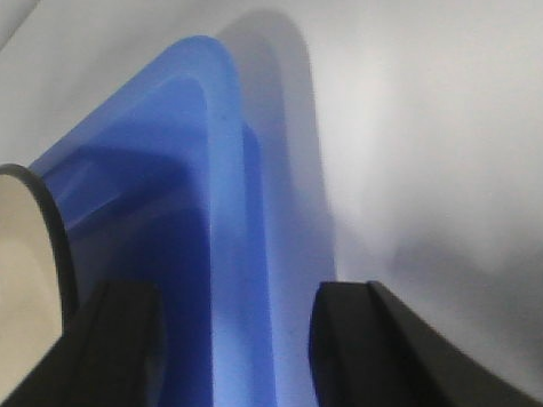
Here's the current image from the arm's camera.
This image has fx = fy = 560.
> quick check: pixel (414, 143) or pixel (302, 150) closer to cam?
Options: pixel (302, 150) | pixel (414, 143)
pixel (414, 143)
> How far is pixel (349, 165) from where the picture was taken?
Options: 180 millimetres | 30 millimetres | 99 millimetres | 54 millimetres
180 millimetres
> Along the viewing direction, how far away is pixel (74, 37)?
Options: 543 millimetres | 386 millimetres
386 millimetres
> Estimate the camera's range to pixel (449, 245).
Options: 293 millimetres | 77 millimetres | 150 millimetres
150 millimetres
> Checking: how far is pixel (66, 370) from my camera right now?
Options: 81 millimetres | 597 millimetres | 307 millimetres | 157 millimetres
81 millimetres
